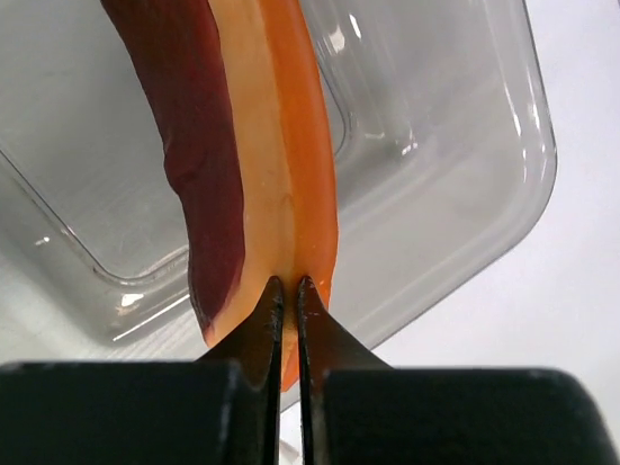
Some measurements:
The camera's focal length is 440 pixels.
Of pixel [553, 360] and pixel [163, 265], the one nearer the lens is pixel [163, 265].
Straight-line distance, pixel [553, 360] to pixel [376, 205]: 28 cm.
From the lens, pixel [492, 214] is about 35 cm away.
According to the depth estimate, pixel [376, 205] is 31 cm from the camera.
